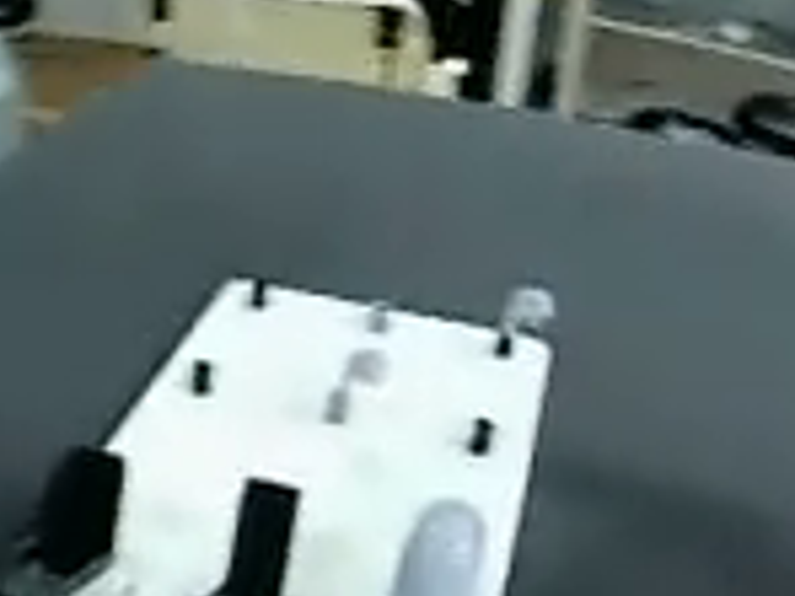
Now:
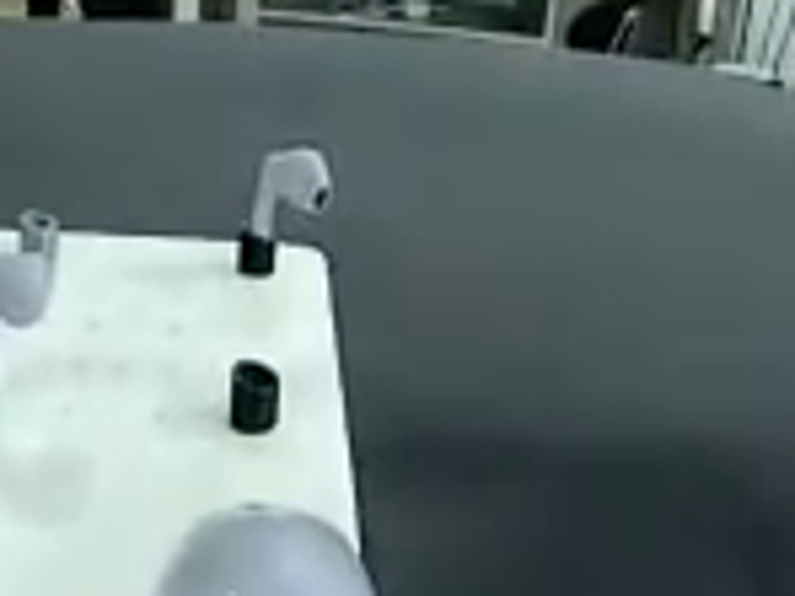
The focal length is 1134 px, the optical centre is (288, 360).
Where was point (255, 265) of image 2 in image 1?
[503, 352]
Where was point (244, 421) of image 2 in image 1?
[474, 449]
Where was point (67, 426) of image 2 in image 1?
[383, 438]
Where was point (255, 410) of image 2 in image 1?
[480, 444]
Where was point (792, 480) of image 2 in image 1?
[778, 531]
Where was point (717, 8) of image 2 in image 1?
out of view
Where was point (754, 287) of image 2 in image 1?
out of view
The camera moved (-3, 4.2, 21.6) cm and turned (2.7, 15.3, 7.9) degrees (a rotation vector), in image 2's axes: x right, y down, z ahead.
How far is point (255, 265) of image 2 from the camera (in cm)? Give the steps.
In image 1: (503, 352)
Lens distortion: small
Corrected for the turn = (503, 352) rotated by (-2.7, -15.3, -7.9) degrees = (199, 397)
Parallax in y = 397 - 265 = 132 px
Pixels from centre = 397 - 360 = 37 px
Depth = (focal length * move down - pixels from centre * move ahead) / parallax = (1134 * 4.2 - 37 * 21.6) / 132 = (4762.8 - 799.2) / 132 = 3963.6 / 132 = 30.0 cm
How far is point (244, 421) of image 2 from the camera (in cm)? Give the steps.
In image 1: (474, 449)
Lens distortion: small
Corrected for the turn = (474, 449) rotated by (-2.7, -15.3, -7.9) degrees = (184, 497)
Parallax in y = 497 - 421 = 76 px
Pixels from centre = 497 - 360 = 137 px
Depth = (focal length * move down - pixels from centre * move ahead) / parallax = (1134 * 4.2 - 137 * 21.6) / 76 = (4762.8 - 2959.2) / 76 = 1803.6 / 76 = 23.7 cm
